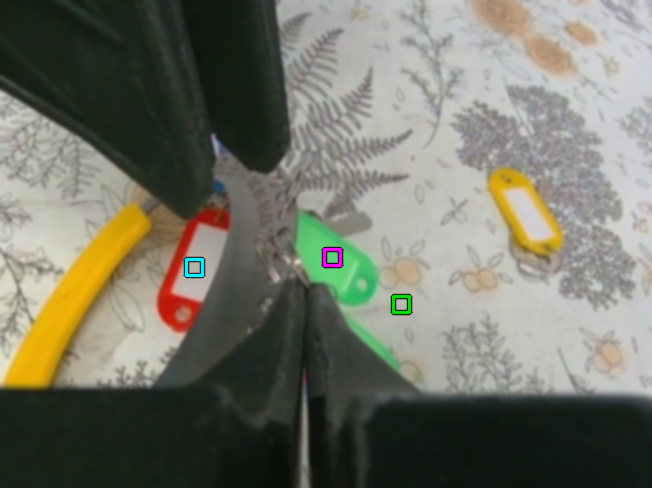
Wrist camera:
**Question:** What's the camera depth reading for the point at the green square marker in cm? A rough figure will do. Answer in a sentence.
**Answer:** Looking through the camera, the point at the green square marker is about 23 centimetres away.

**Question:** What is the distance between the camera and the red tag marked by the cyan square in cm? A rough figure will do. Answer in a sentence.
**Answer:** The range from the camera to the red tag marked by the cyan square is 21 centimetres.

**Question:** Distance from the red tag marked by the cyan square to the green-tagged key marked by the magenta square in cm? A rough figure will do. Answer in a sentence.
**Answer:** The Euclidean distance from the green-tagged key marked by the magenta square to the red tag marked by the cyan square measures 5 centimetres.

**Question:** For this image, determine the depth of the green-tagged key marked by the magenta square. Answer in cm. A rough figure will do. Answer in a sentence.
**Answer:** From the lens, the green-tagged key marked by the magenta square is about 22 centimetres away.

